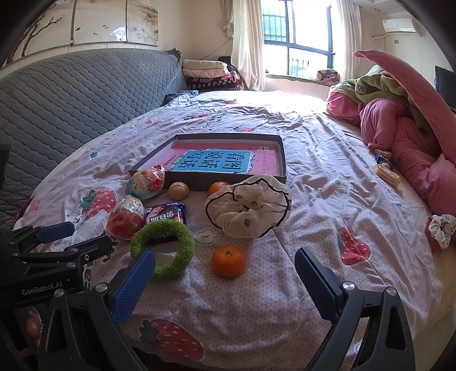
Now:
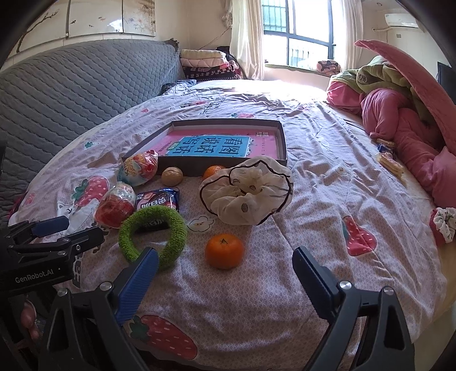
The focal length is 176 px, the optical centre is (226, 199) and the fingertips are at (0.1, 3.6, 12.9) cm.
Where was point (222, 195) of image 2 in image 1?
[226, 211]
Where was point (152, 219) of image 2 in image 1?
[162, 232]
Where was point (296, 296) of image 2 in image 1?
[294, 301]
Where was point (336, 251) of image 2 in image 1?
[331, 261]
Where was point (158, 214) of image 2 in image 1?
[168, 228]
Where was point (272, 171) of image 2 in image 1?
[272, 189]
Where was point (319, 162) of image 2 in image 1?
[317, 176]
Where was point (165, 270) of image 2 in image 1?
[174, 278]
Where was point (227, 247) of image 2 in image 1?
[231, 258]
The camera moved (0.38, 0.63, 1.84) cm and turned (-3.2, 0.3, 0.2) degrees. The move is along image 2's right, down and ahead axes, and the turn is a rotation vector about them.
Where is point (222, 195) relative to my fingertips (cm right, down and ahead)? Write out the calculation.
In image 1: (226, 211)
Lens distortion: small
Without the rotation = (226, 211) rotated by (3.2, -0.3, -0.2) degrees = (225, 201)
Shift in y = 201 - 195 = 6 px, too small to triangulate
Depth by eye ≈ 19.8 cm
Right of the camera = (x - centre x) · depth / focal length = (222 - 226) · 19.8 / 176 = -0.5 cm
Down from the camera = (y - centre y) · depth / focal length = (195 - 199) · 19.8 / 176 = -0.5 cm
Offset = (right, down, depth) - fingertips = (-0.5, -0.5, 19.8) - (0.1, 3.6, 12.9) = (-0.6, -4.1, 6.9) cm
Between the fingers? no
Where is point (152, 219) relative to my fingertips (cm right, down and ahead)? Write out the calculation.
In image 1: (162, 232)
Lens distortion: small
Without the rotation = (162, 232) rotated by (3.2, -0.3, -0.2) degrees = (162, 222)
Shift in x = 162 - 152 = 10 px
Pixels from centre = 162 - 226 = -64 px
Depth = (focal length · move right - pixels from centre · move ahead) / shift = (176 · 0.38 - (-64) · 1.84) / 10 = (66.88 - (-117.76)) / 10 = 184.64 / 10 = 18.5 cm
Right of the camera ≈ -8.3 cm
Down from the camera ≈ 2.2 cm
Offset = (right, down, depth) - fingertips = (-8.3, 2.2, 18.5) - (0.1, 3.6, 12.9) = (-8.4, -1.4, 5.6) cm
Between the fingers? no
